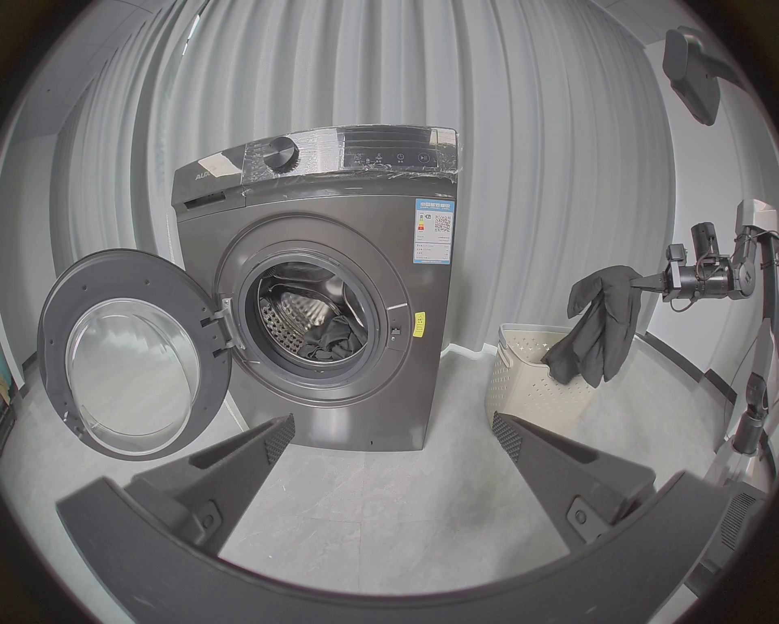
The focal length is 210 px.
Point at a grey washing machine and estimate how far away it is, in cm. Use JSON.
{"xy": [306, 302], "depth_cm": 72.9}
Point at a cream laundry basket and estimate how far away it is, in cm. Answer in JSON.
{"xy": [520, 388], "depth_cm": 53.7}
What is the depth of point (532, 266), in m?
0.958
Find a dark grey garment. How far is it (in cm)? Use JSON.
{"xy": [336, 339], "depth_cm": 56.7}
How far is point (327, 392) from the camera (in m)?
0.503
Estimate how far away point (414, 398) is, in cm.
50.4
